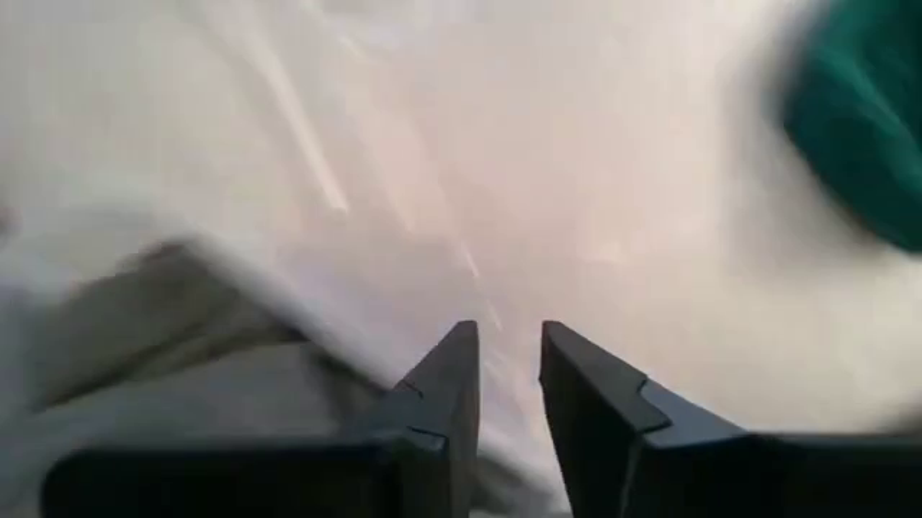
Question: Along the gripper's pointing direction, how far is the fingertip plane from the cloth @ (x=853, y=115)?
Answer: 7.8 inches

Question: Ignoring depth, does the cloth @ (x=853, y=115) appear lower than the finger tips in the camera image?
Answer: No

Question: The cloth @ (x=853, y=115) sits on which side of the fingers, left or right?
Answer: Right

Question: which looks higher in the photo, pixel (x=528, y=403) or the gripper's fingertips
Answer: The gripper's fingertips

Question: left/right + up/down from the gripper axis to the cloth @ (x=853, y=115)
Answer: Right 8.8 inches / up 1.6 inches

